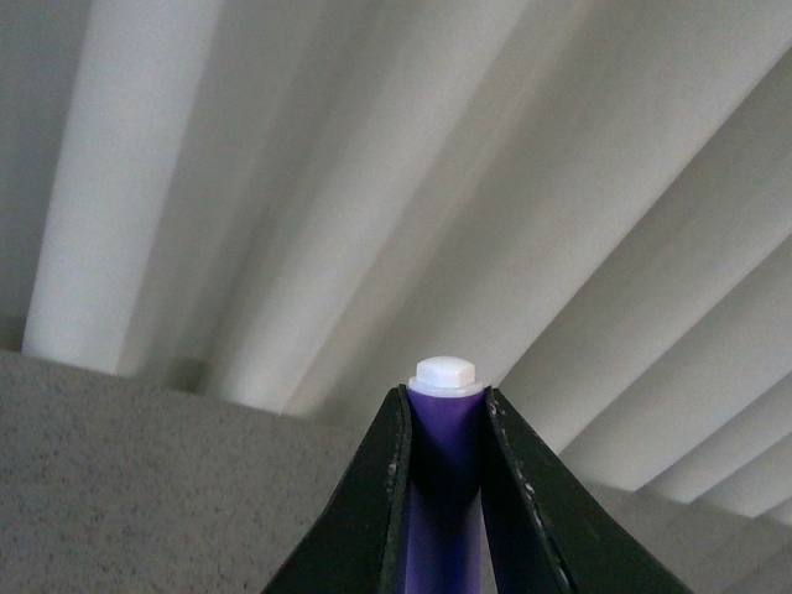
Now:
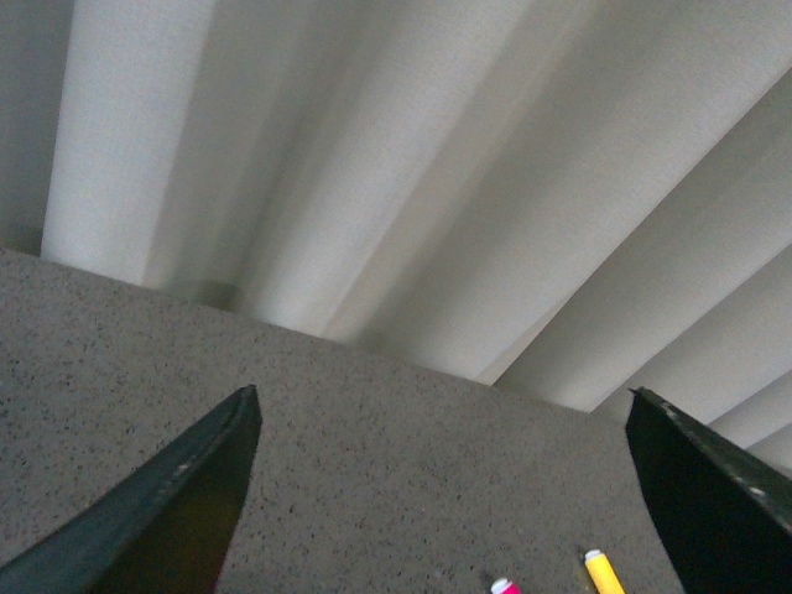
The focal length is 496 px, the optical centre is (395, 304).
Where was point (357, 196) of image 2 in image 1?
[308, 293]
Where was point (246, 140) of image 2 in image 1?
[211, 245]
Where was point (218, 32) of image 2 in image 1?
[181, 173]
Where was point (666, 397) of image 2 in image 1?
[613, 454]
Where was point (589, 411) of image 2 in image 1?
hidden
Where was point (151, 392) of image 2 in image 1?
[120, 479]
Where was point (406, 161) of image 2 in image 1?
[349, 266]
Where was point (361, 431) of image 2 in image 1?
[316, 504]
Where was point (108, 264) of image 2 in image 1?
[84, 356]
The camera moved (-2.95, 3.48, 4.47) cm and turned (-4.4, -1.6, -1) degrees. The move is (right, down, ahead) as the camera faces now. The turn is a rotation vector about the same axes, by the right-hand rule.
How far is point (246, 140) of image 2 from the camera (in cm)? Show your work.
Same point in image 1: (211, 245)
Lens distortion: small
Without the rotation = (211, 245) rotated by (4.4, 1.6, 1) degrees = (226, 204)
Disparity in y = 204 - 140 = 64 px
Pixels from centre = 204 - 304 = -100 px
Depth = (focal length × move down - pixels from centre × move ahead) / disparity = (496 × 3.48 - (-100) × 4.47) / 64 = (1726.08 - (-447)) / 64 = 2173.08 / 64 = 34.0 cm
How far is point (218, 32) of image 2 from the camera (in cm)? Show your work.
Same point in image 1: (181, 173)
Lens distortion: small
Without the rotation = (181, 173) rotated by (4.4, 1.6, 1) degrees = (195, 129)
Disparity in y = 129 - 32 = 97 px
Pixels from centre = 129 - 304 = -175 px
Depth = (focal length × move down - pixels from centre × move ahead) / disparity = (496 × 3.48 - (-175) × 4.47) / 97 = (1726.08 - (-782.25)) / 97 = 2508.33 / 97 = 25.9 cm
